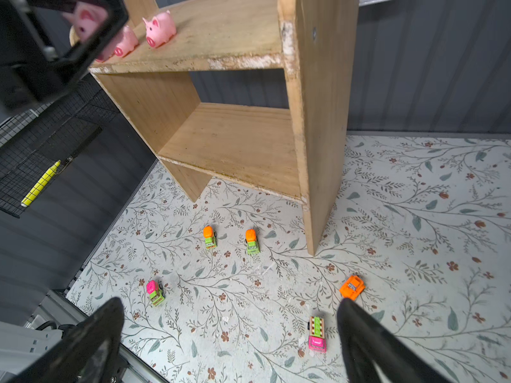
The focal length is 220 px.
[INFO] TCP move to the pink pig near (162, 27) (L/R, U/D, F/B): Left by 8.7 centimeters, up by 13.6 centimeters, forward by 28.4 centimeters
[INFO] required lateral move for the orange vehicle near (353, 286): Right
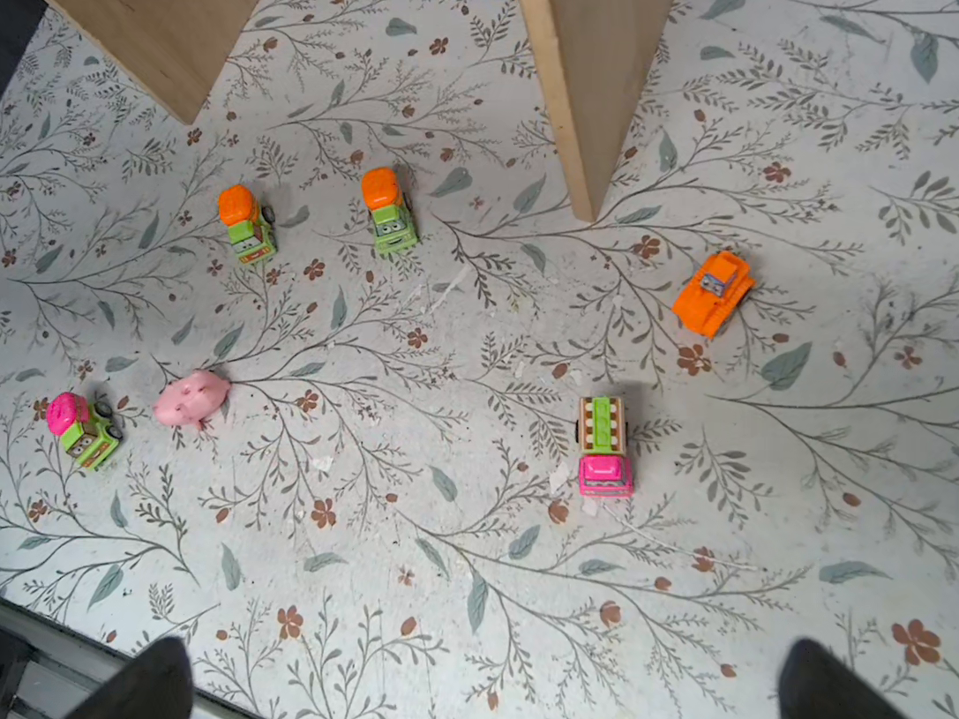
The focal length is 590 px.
[INFO] required lateral move for the orange vehicle near (720, 285): Right
